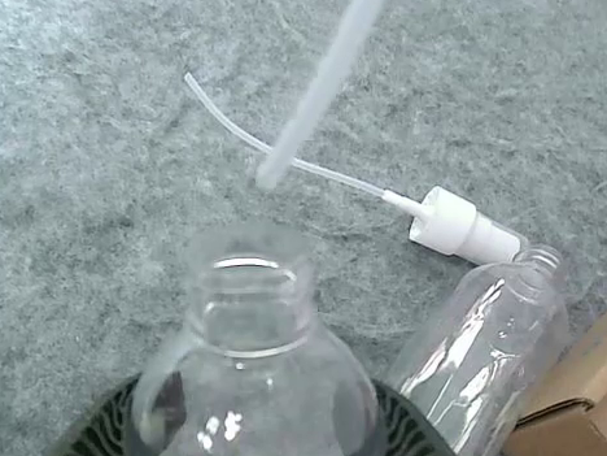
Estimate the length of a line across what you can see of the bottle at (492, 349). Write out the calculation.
Real span ~ 4.2 cm
Endpoints: (438, 313), (536, 378)
Span in pixels = sqrt((536 - 438)**2 + (378 - 313)**2) = 118 px
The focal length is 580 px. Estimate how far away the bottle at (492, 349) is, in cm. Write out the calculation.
Depth = focal length * real span / span in pixels = 580 * 4.2 / 118 = 20.6 cm
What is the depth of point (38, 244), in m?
0.201
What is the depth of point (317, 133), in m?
0.246
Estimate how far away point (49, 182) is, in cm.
21.2
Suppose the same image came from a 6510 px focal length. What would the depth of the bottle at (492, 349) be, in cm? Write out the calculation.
Depth = focal length * real span / span in pixels = 6510 * 4.2 / 118 = 231.7 cm
